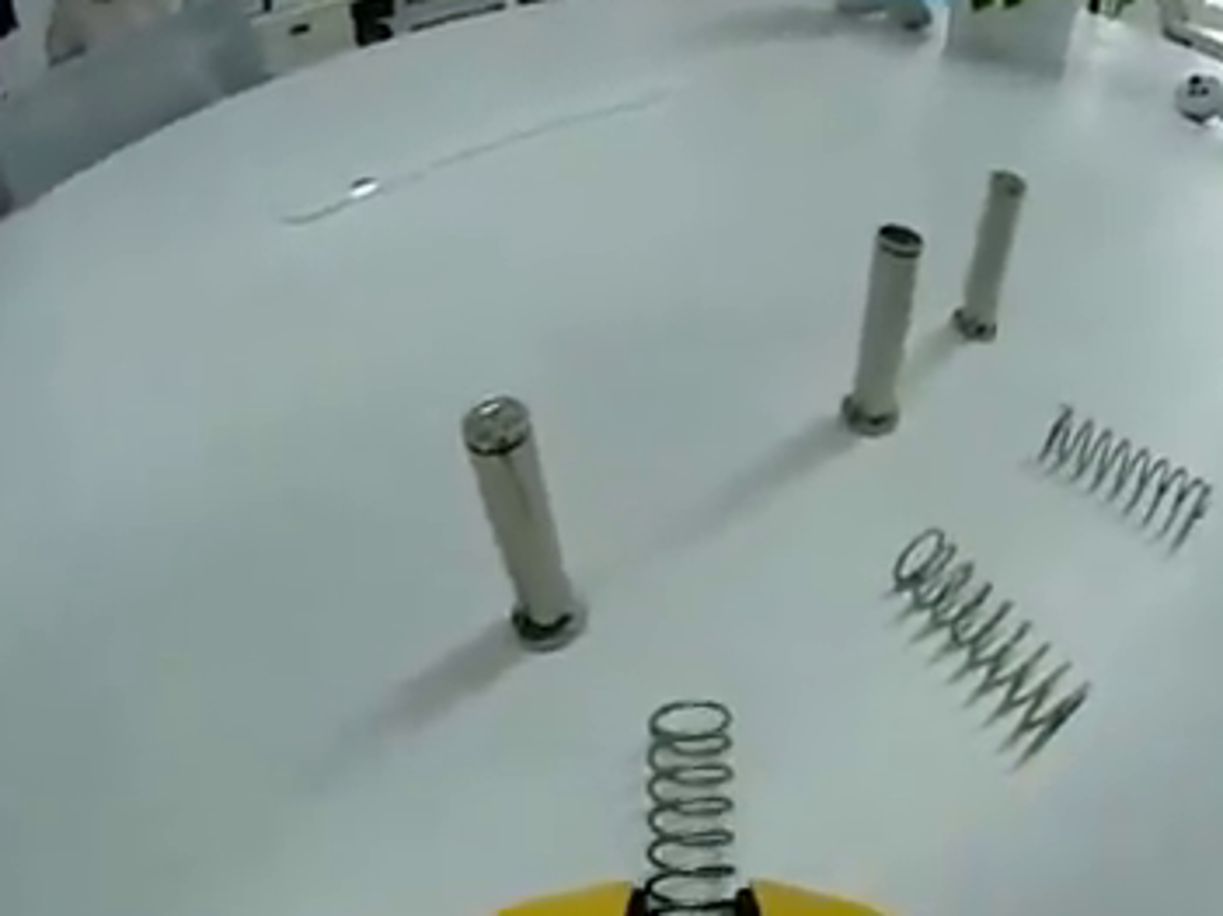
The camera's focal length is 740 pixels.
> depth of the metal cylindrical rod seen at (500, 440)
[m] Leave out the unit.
0.115
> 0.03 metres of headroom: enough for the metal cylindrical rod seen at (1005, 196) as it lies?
No
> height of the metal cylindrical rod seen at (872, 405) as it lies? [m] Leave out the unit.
0.057
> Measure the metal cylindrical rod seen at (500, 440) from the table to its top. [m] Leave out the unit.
0.059
